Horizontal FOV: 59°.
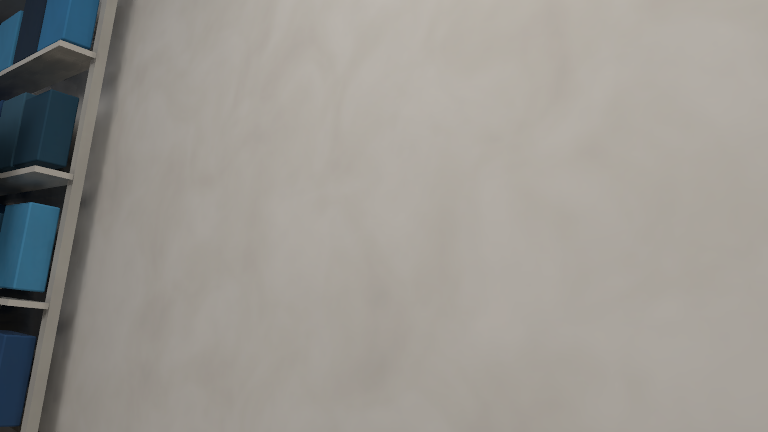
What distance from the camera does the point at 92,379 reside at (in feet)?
9.645

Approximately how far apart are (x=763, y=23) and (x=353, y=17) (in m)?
1.239

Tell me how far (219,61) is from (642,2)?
1.741 metres

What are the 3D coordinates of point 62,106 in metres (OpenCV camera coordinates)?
(-1.541, -0.525, 3.256)

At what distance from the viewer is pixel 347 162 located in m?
2.078

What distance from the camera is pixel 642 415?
1334mm

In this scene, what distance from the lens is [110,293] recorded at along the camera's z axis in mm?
2982

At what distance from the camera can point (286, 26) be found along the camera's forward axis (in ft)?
8.034

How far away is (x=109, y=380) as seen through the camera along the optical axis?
9.300ft

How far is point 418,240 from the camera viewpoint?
1820 millimetres

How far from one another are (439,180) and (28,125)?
8.060ft

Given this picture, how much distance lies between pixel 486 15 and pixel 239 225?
3.732ft

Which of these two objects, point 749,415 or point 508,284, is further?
point 508,284

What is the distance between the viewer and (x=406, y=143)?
6.304 feet

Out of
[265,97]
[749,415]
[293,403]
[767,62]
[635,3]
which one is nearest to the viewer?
[749,415]

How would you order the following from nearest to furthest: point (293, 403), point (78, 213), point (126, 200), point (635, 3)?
point (635, 3), point (293, 403), point (126, 200), point (78, 213)

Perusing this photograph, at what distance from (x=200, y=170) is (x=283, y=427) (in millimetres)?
1105

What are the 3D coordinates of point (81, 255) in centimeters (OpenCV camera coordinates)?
(-145.3, 19.0, 326.5)

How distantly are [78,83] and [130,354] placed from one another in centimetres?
173.9

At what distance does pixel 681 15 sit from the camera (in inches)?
56.67

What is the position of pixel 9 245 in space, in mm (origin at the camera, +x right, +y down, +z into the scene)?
(-1758, 138, 3189)

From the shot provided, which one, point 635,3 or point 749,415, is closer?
point 749,415

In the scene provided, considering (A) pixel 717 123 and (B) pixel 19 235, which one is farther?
(B) pixel 19 235
